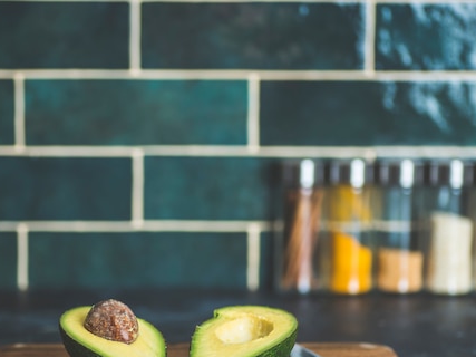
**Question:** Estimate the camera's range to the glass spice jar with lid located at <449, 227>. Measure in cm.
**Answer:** 123 cm

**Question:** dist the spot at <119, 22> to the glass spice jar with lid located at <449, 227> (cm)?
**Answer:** 33 cm

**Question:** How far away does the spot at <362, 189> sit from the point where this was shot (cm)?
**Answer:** 124 cm

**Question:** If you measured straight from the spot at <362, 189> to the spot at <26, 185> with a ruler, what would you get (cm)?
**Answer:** 29 cm

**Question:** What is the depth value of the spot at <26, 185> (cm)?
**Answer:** 129 cm

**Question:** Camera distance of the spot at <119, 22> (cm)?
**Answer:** 128 cm

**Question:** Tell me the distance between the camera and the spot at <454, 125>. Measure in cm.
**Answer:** 129 cm

